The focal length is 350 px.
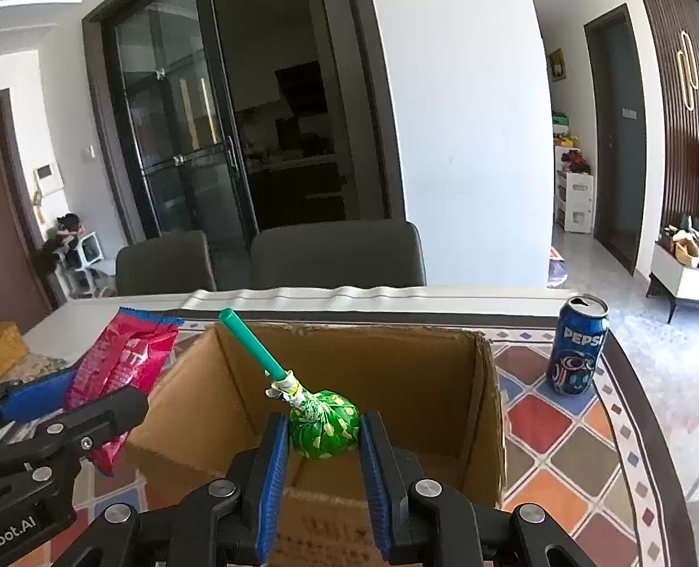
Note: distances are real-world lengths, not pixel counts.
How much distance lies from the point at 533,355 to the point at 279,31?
3675 mm

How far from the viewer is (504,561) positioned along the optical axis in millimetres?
57

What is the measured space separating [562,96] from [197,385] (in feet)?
14.186

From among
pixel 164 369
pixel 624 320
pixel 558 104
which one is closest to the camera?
pixel 164 369

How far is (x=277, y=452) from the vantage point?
0.088 metres

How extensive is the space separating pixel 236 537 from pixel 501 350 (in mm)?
457

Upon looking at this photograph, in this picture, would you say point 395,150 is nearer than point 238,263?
Yes

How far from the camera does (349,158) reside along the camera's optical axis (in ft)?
5.104

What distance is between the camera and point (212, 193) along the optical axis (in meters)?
1.651

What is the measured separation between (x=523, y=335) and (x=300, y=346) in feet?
1.161

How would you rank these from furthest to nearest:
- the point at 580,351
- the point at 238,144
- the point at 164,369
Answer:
the point at 238,144 → the point at 164,369 → the point at 580,351

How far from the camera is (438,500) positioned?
6.7cm

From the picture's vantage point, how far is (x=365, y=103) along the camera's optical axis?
1.342 m

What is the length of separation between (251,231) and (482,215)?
3.466 feet

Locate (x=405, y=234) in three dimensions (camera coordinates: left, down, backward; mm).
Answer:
(-109, -96, -671)

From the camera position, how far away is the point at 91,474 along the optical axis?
0.300 m

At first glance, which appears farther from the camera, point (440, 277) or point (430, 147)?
point (440, 277)

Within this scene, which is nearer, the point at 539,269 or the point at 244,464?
the point at 244,464

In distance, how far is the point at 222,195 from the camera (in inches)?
64.80

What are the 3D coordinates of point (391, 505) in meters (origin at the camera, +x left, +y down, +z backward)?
(-0.010, 0.049, -0.067)

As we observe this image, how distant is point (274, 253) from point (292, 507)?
2.081 ft

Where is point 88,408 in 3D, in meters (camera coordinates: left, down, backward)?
(0.095, 0.043, -0.096)

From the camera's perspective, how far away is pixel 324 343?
27.0 centimetres
